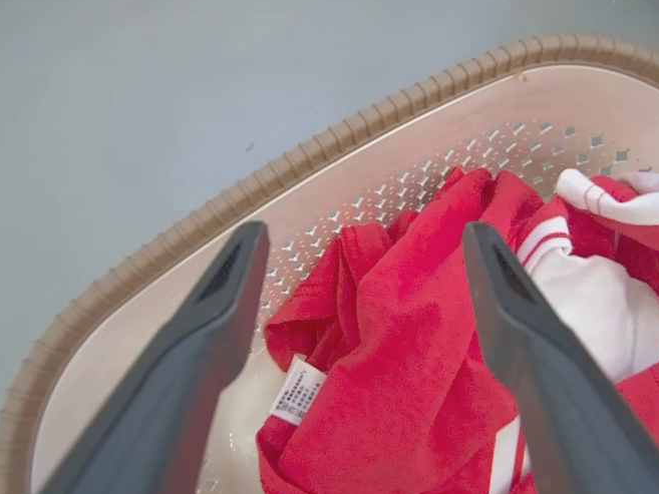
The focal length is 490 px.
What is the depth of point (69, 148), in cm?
33.8
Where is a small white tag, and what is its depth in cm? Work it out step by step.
Position in the image: (298, 389)
Edges: (284, 420), (311, 364)
Apparent size = sqrt((311 - 284)^2 + (420 - 364)^2) = 62 px
Physical size: about 2.6 cm
Depth = focal length * physical size / apparent size = 490 * 2.6 / 62 = 20.5 cm
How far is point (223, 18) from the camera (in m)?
0.378
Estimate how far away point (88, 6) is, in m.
0.382
